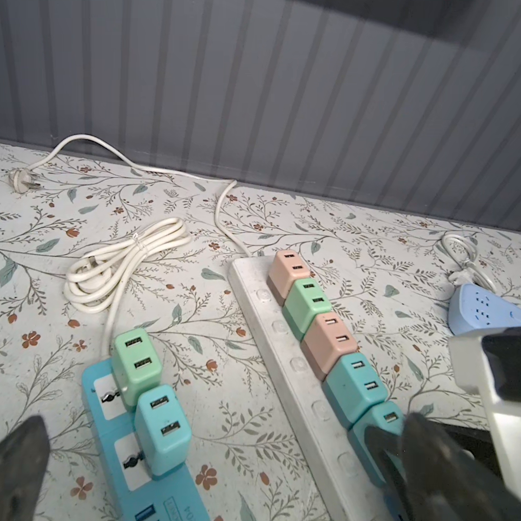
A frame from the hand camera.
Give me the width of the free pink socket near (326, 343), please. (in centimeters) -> 4.9 centimeters
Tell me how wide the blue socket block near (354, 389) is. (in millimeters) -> 48 millimeters
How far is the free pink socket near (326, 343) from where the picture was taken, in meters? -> 0.318 meters
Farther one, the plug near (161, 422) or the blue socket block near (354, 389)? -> the blue socket block
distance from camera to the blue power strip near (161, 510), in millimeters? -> 234 millimeters
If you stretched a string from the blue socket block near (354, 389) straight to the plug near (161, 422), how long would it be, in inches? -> 6.2 inches
